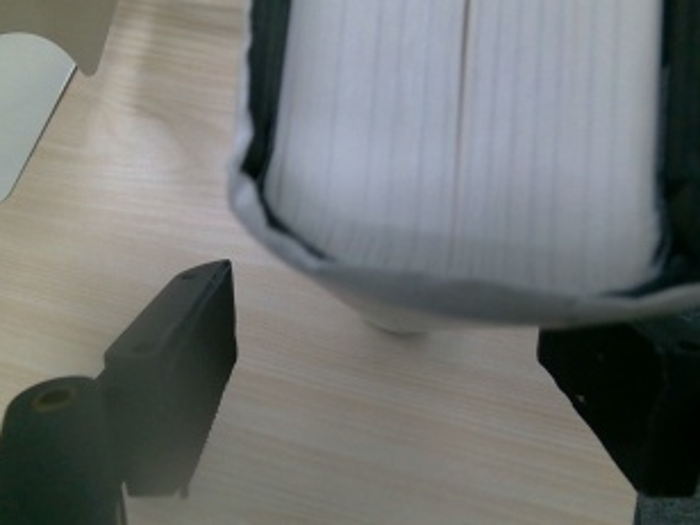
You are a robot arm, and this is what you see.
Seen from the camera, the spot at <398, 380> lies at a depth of 24.3cm.
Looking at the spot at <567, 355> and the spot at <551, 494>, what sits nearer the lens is the spot at <567, 355>.
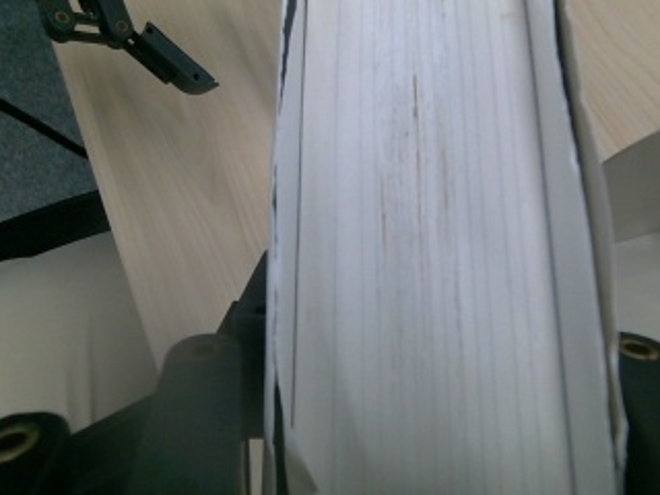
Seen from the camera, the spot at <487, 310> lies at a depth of 6.4cm.
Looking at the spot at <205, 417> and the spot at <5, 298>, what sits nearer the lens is the spot at <205, 417>.
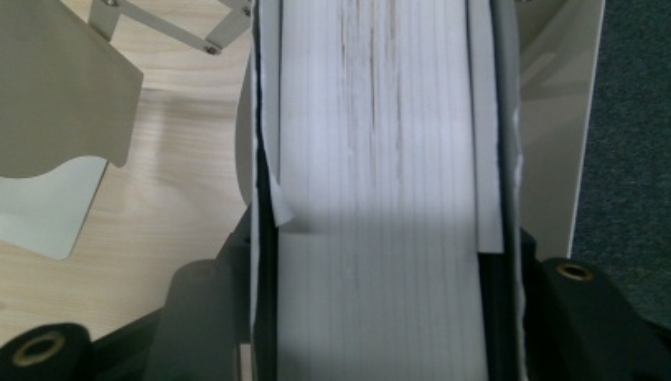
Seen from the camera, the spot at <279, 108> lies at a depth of 8.1cm.
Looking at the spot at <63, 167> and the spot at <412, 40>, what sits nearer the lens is the spot at <412, 40>.
